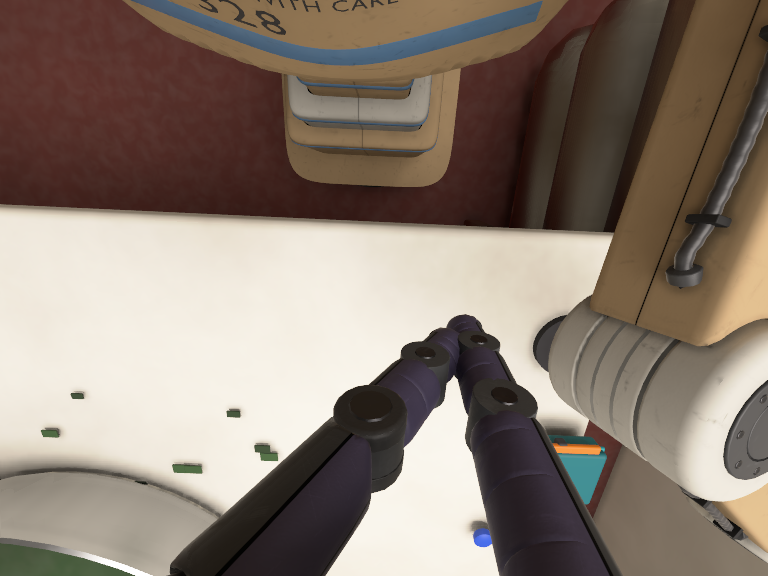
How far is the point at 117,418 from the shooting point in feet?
2.064

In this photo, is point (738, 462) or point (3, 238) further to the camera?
point (3, 238)

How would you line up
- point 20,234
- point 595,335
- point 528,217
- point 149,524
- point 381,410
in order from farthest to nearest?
1. point 528,217
2. point 149,524
3. point 20,234
4. point 595,335
5. point 381,410

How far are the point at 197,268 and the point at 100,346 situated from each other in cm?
26.1

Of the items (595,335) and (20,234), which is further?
(20,234)

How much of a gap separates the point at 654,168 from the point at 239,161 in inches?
49.08

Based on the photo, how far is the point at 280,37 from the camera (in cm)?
25.7

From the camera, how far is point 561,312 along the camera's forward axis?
21.39 inches

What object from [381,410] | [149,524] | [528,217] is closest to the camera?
[381,410]

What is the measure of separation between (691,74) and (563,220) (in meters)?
0.680

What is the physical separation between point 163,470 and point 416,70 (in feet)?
2.930

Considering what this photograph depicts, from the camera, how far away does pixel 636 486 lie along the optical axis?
58.32 inches

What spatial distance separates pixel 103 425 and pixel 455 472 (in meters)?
0.749

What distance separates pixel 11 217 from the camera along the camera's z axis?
0.493 metres

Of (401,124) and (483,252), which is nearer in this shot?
(483,252)

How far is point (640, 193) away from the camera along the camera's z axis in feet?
0.553

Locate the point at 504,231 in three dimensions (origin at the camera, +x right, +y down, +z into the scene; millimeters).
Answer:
(199, -93, 506)

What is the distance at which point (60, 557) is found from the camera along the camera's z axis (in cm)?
62.0

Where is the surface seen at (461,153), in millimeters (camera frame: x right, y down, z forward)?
(282, -489, 1117)

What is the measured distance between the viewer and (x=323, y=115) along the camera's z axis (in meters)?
0.559

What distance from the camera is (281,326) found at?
556 mm

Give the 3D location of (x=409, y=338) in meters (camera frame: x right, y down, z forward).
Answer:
(0.047, 0.093, 0.563)

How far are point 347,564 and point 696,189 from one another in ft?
3.335
